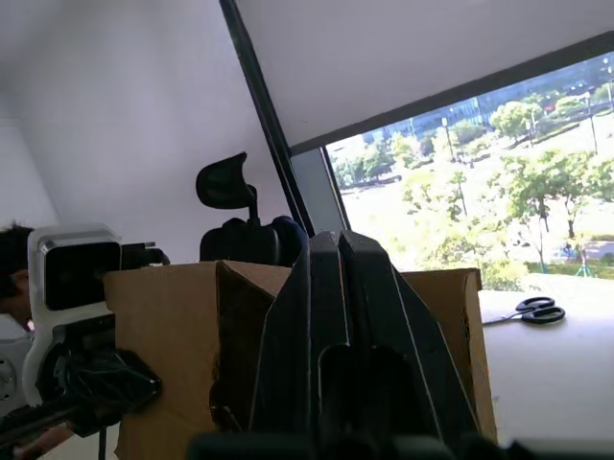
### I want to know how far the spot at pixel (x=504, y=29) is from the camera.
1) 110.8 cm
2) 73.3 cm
2) 73.3 cm

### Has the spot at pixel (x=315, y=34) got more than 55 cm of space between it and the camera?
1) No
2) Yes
2) Yes

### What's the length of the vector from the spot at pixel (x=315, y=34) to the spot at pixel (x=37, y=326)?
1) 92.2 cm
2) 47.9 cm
1) 92.2 cm

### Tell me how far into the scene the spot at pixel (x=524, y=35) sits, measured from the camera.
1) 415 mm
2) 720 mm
2) 720 mm

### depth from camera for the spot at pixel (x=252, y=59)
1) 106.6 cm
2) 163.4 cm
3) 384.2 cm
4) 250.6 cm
1) 106.6 cm

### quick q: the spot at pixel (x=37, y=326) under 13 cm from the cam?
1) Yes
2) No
2) No

